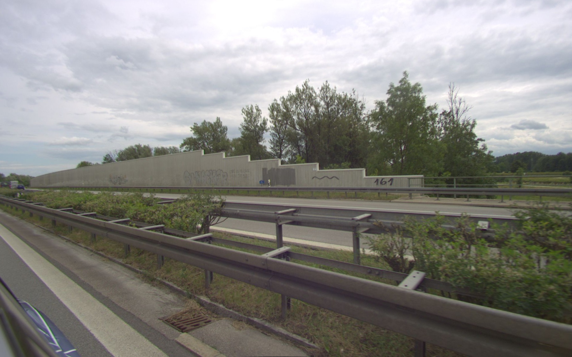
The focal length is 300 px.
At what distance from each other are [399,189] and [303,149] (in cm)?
3920

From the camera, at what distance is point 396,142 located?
83.0 feet

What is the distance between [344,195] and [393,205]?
5.46 metres

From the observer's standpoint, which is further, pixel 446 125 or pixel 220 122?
pixel 220 122

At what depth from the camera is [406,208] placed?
12.6 m

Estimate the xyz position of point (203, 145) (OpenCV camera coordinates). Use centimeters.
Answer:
(-1925, -760, 7307)

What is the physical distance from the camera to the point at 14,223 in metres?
11.5

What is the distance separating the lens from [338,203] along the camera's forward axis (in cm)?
1611

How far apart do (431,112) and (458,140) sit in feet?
37.3

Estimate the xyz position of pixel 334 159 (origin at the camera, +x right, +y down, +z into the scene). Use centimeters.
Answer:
(883, -303, 5003)

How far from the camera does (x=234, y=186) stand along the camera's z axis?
2854 cm

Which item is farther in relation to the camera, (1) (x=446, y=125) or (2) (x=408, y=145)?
(1) (x=446, y=125)

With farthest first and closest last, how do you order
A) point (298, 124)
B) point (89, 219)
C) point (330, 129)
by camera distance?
1. point (330, 129)
2. point (298, 124)
3. point (89, 219)

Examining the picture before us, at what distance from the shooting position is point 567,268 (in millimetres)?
1770

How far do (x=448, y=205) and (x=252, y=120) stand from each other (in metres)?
55.8

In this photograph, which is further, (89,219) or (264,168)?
(264,168)

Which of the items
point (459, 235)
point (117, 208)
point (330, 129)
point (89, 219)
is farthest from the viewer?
point (330, 129)

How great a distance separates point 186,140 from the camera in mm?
71919

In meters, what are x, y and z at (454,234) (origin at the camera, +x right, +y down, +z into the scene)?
(1.51, 0.49, 2.59)

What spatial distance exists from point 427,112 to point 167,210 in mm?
23141

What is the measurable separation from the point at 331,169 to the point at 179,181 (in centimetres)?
1890

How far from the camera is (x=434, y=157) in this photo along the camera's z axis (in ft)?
83.4

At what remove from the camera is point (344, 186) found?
2099cm
